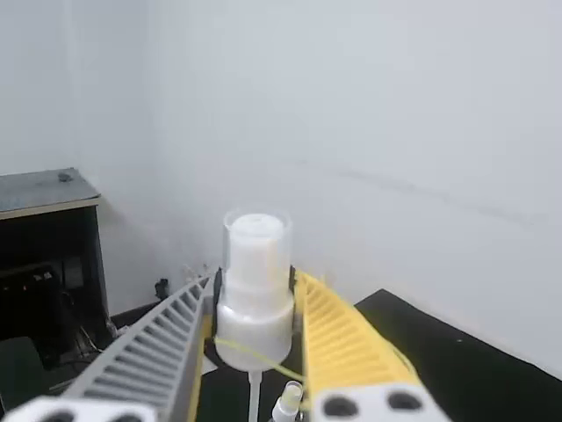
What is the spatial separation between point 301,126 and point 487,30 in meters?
0.394

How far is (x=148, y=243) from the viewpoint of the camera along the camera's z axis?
1.593m

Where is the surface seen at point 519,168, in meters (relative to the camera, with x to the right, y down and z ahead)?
(0.333, -0.050, 0.541)

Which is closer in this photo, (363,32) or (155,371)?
(155,371)

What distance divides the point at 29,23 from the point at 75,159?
0.442m

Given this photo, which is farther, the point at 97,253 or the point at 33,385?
the point at 97,253

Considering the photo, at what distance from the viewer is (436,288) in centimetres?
69.3

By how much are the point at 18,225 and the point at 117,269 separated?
0.385 m

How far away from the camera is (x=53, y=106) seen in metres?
1.332

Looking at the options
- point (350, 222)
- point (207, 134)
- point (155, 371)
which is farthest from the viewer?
point (207, 134)

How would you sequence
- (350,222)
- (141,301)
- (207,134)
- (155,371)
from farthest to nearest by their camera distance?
(141,301), (207,134), (350,222), (155,371)

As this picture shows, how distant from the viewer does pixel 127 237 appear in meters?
1.560

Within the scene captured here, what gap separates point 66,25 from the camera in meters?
1.258

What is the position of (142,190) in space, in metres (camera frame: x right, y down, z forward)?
(-0.489, -0.057, 1.500)

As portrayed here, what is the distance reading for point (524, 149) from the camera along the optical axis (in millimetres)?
530

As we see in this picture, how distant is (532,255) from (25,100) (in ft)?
4.722

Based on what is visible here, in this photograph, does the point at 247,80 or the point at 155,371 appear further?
the point at 247,80

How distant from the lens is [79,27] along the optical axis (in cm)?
125.4

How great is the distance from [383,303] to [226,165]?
0.558 m

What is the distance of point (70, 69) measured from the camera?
4.259 feet

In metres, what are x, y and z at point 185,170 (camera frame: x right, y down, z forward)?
(-0.281, -0.114, 1.287)

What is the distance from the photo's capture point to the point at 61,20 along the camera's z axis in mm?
1237

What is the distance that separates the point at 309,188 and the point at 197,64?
0.491 m
